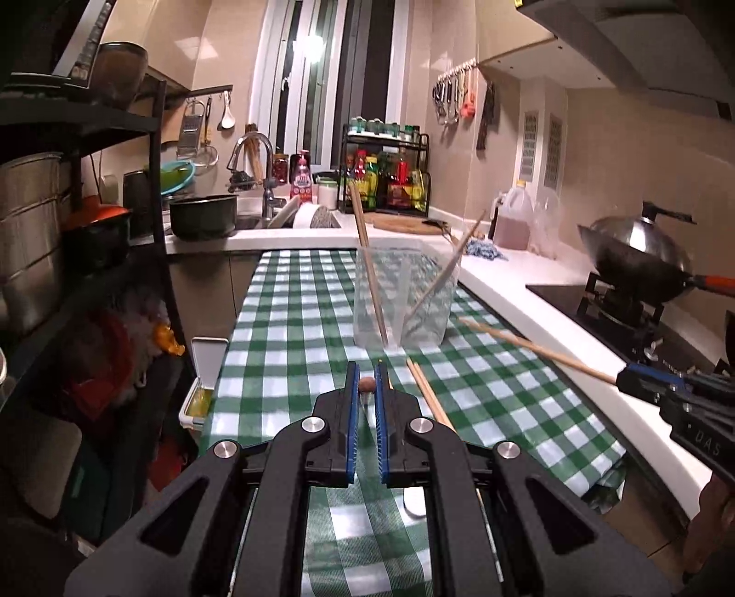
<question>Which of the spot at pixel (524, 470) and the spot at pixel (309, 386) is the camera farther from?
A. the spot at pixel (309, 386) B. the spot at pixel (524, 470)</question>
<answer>A</answer>
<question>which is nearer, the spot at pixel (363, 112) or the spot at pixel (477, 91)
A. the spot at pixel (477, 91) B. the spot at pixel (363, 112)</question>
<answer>A</answer>
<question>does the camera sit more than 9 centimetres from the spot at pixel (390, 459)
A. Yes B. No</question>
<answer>B</answer>
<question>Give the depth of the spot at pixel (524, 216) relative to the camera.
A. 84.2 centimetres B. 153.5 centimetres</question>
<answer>A</answer>
